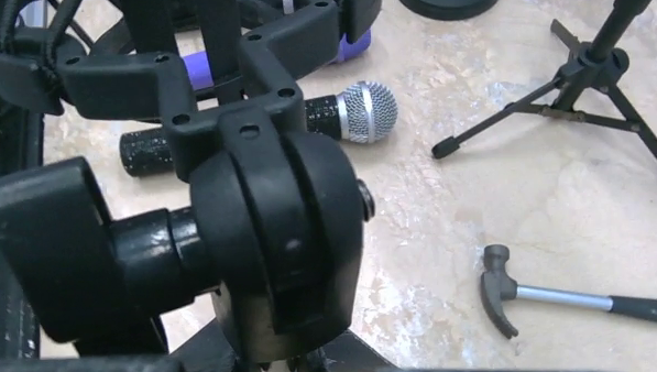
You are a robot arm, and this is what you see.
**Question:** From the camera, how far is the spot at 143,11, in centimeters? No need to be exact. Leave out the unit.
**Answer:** 13

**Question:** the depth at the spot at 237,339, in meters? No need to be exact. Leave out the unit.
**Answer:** 0.08

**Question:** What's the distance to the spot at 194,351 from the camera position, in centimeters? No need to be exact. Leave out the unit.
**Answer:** 8

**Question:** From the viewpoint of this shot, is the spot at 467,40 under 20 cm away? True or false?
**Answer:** False

